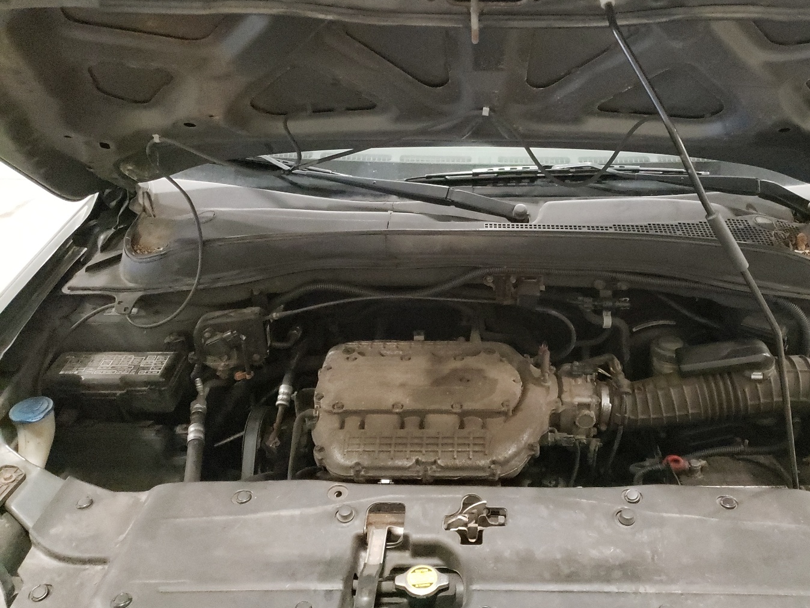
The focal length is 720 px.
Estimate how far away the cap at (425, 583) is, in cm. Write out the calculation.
Edge pixels: (394, 581), (449, 581)
Real span ≈ 6.3 cm
Span in the image = 449 - 394 = 55 px
Distance = focal length × real span / span in the image = 720 × 6.3 / 55 = 82.5 cm
